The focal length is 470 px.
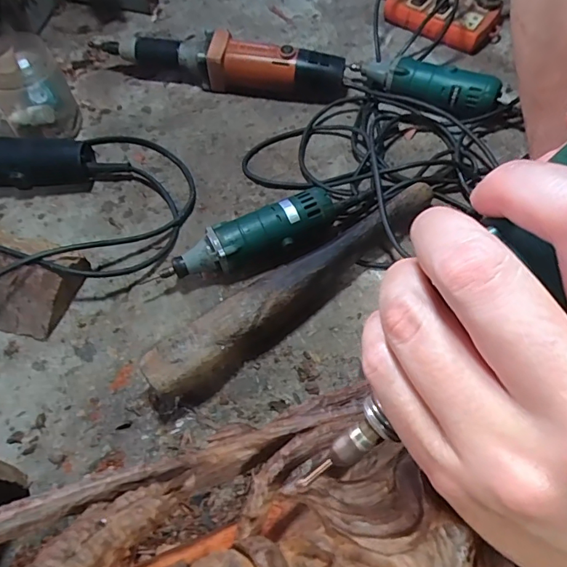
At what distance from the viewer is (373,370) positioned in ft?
0.451

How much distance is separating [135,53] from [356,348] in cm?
56.3

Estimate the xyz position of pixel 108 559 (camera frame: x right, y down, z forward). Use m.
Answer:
(-0.057, 0.090, 0.152)

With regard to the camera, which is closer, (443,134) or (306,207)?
(306,207)

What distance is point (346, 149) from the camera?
656 millimetres

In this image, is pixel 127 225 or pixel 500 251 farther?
pixel 127 225

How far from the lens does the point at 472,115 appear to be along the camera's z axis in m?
0.645

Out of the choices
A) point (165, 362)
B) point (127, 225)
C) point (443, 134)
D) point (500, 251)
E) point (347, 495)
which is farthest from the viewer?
point (443, 134)

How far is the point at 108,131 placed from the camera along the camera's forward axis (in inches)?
27.20

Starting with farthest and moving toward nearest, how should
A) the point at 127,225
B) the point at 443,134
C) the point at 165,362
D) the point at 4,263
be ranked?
the point at 443,134 → the point at 127,225 → the point at 4,263 → the point at 165,362

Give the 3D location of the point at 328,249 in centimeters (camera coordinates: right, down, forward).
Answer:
(5.0, -3.8, 52.6)

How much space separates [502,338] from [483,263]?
0.058 feet

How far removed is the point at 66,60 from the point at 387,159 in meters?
0.569

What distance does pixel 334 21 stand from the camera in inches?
32.09

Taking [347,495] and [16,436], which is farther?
[16,436]

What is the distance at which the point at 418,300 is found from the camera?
5.07 inches

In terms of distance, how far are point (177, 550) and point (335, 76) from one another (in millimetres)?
652

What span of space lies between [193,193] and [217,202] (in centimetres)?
3.6

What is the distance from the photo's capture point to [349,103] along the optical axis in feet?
2.274

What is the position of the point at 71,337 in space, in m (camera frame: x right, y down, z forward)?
(-0.237, 0.060, 0.522)

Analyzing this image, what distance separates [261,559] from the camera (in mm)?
148

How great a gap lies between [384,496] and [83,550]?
105 millimetres

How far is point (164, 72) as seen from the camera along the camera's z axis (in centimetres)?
72.5
